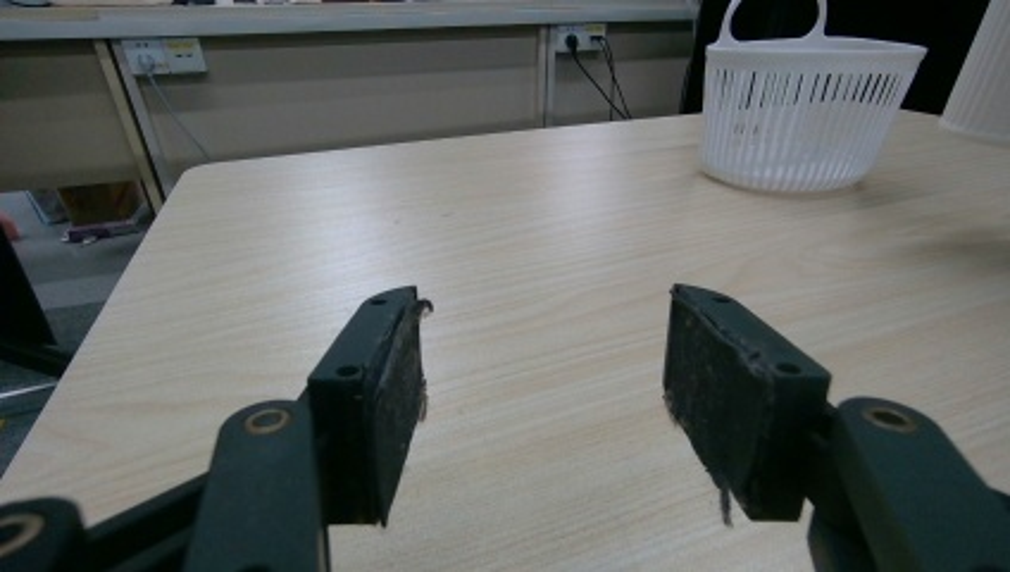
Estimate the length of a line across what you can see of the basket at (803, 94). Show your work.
Physical size ≈ 13.8 cm
Edges: (707, 60), (882, 141)
Apparent size = √((882 − 707)² + (141 − 60)²) = 193 px
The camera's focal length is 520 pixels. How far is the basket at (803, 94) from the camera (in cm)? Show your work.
Distance = focal length × physical size / apparent size = 520 × 13.8 / 193 = 37.2 cm
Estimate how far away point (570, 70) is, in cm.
175.0
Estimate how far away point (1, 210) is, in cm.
189.9
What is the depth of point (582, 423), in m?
0.189
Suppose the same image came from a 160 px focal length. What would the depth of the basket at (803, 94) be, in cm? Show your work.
Distance = focal length × physical size / apparent size = 160 × 13.8 / 193 = 11.4 cm
